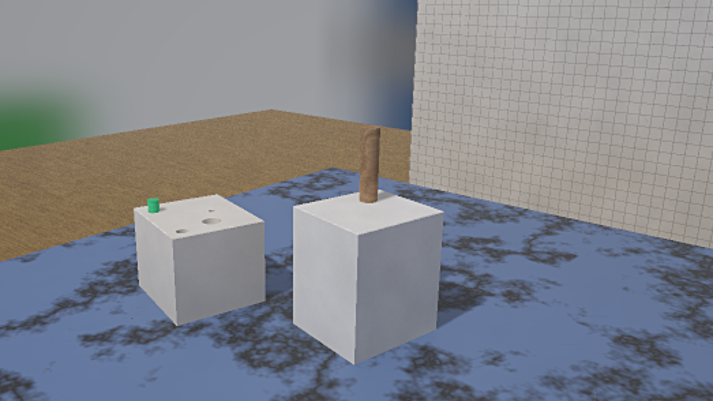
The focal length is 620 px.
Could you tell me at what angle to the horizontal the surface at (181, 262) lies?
90°
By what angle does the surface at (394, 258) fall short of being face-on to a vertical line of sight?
90°
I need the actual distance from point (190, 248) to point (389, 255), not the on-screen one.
12.4 centimeters
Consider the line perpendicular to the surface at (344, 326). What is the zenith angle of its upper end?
90°
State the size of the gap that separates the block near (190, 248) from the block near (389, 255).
3.7 centimeters
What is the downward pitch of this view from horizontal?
17°
